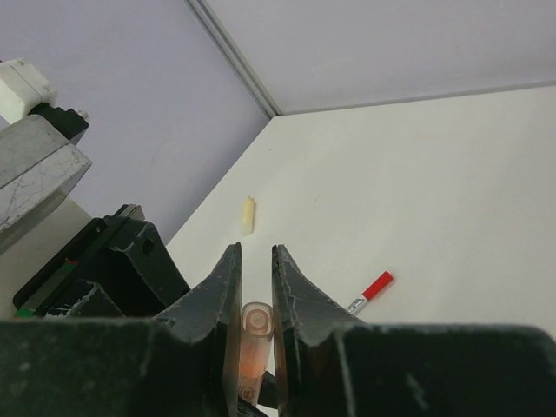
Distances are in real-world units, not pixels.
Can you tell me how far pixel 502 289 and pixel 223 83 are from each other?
0.753 meters

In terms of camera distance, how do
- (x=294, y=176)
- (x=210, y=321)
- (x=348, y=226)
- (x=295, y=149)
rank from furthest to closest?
1. (x=295, y=149)
2. (x=294, y=176)
3. (x=348, y=226)
4. (x=210, y=321)

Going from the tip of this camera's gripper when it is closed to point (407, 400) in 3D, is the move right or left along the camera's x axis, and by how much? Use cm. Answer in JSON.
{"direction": "right", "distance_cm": 1.9}

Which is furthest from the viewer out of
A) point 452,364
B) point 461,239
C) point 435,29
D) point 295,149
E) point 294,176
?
point 295,149

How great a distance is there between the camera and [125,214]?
0.178 m

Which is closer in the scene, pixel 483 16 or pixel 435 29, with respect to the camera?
pixel 483 16

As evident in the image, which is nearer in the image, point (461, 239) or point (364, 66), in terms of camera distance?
point (461, 239)

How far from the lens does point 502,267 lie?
15.11 inches

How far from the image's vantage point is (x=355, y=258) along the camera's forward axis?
0.494m

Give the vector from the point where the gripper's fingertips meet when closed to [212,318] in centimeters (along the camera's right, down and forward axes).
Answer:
(-0.5, 0.6, -7.2)

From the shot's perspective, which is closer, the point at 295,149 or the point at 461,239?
the point at 461,239

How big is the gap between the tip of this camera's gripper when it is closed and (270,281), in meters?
0.412

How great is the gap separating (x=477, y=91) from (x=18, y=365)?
0.709 meters

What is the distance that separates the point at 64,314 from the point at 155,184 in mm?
732

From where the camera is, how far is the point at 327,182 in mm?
637

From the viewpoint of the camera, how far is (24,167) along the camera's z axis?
0.347ft

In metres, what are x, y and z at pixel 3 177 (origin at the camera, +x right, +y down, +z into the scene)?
(-0.077, -0.009, 0.101)

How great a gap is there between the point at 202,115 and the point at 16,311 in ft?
2.646

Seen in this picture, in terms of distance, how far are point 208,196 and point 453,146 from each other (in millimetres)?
511

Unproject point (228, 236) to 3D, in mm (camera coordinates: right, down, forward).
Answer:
(-93, 52, 690)

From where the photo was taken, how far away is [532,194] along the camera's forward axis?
0.419 meters

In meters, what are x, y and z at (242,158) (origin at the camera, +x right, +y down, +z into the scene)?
(-0.083, -0.117, 0.877)

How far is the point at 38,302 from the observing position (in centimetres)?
13.2

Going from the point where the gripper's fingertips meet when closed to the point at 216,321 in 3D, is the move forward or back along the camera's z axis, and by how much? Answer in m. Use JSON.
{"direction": "back", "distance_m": 0.074}

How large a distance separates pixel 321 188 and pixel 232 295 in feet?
1.804

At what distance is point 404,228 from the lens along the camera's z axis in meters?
0.483

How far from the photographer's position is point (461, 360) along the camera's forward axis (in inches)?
1.30
